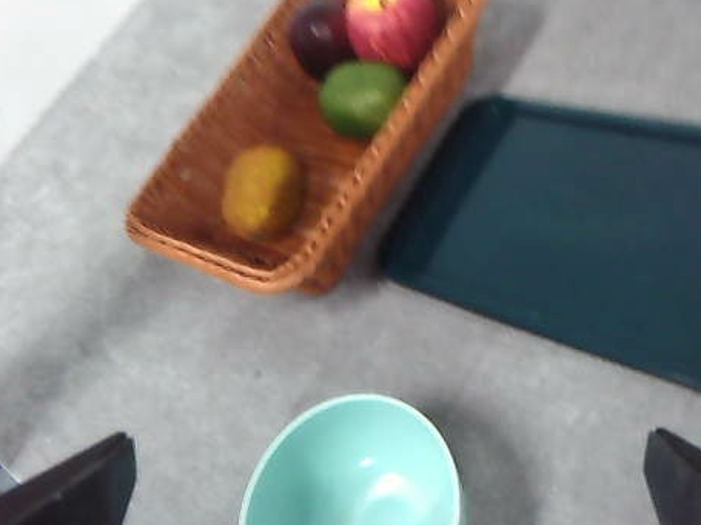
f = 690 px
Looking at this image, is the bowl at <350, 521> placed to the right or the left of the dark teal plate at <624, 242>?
Left
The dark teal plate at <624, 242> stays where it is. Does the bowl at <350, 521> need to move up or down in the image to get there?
Up
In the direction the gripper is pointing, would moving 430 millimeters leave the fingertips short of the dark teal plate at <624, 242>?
No
